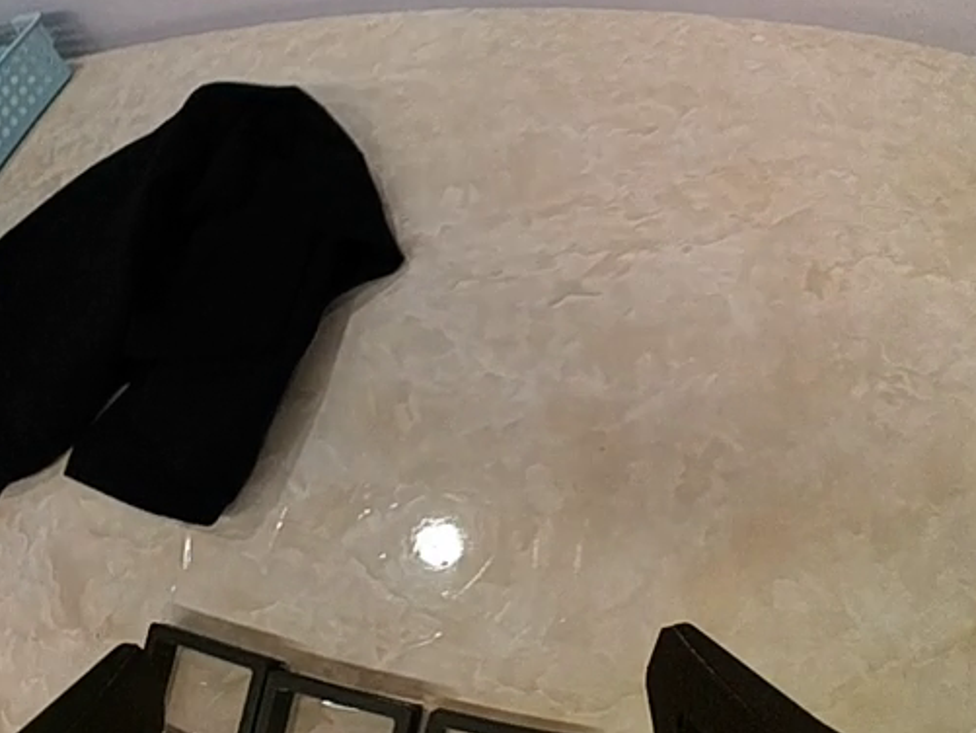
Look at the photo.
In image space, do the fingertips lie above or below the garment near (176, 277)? Below
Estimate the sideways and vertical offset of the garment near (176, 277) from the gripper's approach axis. Left 121 millimetres; down 38 millimetres
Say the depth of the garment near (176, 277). 366 millimetres
